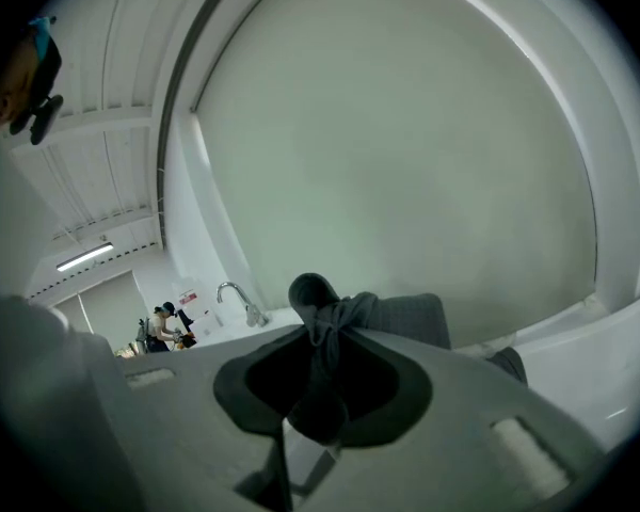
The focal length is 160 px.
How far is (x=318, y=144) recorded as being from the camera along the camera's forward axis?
0.508m

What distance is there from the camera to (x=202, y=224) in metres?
0.927

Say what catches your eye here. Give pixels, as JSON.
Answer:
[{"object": "cloth", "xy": [324, 335]}]

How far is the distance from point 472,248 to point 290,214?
0.669m

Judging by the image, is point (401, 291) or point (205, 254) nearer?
point (401, 291)

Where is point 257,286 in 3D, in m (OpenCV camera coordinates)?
(-0.415, 0.205, 1.037)

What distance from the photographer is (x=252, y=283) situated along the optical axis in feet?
3.343

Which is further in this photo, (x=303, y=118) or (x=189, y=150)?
(x=189, y=150)

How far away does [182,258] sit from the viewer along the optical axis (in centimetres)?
193.8

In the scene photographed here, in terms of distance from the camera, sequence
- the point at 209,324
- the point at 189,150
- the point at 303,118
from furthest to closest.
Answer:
the point at 209,324, the point at 189,150, the point at 303,118

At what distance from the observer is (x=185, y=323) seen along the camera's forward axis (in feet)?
9.716

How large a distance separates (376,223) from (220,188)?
3.519 feet

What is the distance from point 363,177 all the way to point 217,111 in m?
1.186

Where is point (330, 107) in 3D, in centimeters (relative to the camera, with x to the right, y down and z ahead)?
(3.4, -51.4, 43.3)

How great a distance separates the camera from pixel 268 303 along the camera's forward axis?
3.425ft

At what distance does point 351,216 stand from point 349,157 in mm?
196

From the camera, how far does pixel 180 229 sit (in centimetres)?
148.2

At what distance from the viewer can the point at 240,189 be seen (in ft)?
2.766
